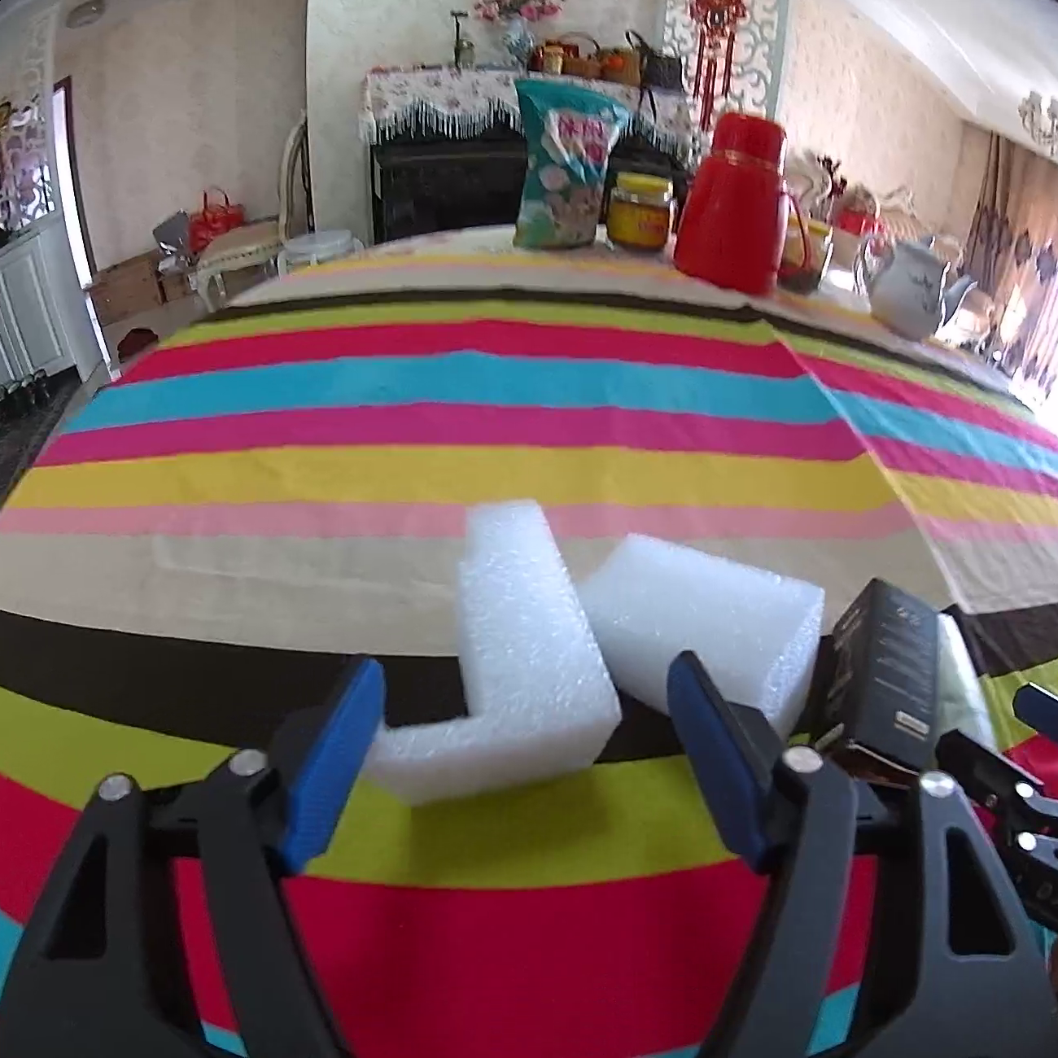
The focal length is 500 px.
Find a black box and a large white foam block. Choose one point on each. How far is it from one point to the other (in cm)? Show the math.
Black box: pixel (874, 714), depth ~ 13.2 cm
Large white foam block: pixel (539, 692), depth ~ 12.6 cm
Offset in the image plane ~ 11.6 cm
Depth offset = 13.2 - 12.6 = 0.6 cm
Distance = sqrt(offset in the image plane**2 + depth offset**2) = sqrt(11.6**2 + 0.6**2) = 11.6 cm
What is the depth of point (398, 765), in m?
0.11
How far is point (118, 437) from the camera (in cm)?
27.3
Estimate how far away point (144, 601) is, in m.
0.19
